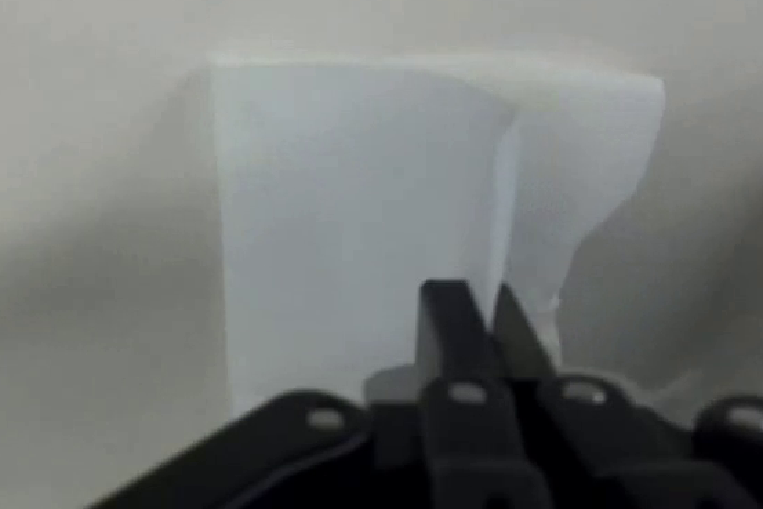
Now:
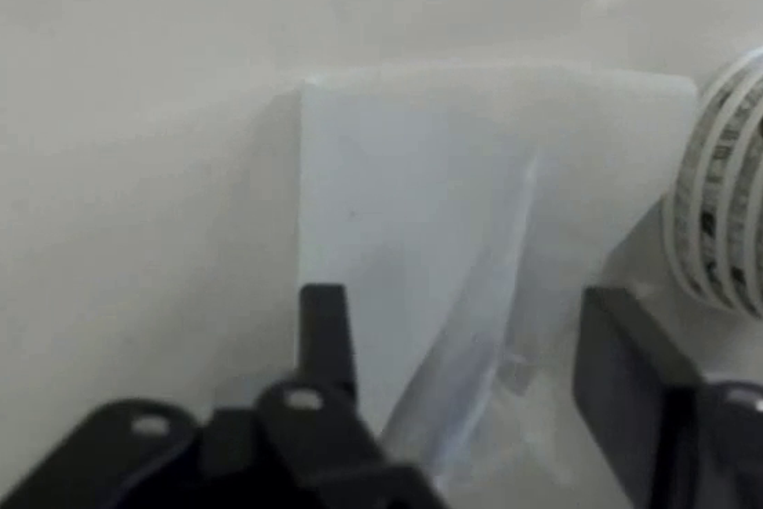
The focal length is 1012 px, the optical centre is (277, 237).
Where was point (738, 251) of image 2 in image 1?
out of view
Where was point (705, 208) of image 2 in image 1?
out of view
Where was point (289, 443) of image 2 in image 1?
on the gripper
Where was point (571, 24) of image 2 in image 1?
out of view
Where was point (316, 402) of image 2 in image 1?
on the gripper
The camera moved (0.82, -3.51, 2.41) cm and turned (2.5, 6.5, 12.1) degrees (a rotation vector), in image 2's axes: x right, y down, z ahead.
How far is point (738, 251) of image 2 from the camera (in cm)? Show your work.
In image 1: out of view, so can't triangulate
Depth ~ 30.1 cm
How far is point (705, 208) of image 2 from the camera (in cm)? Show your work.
In image 1: out of view, so can't triangulate
Depth ~ 30.6 cm
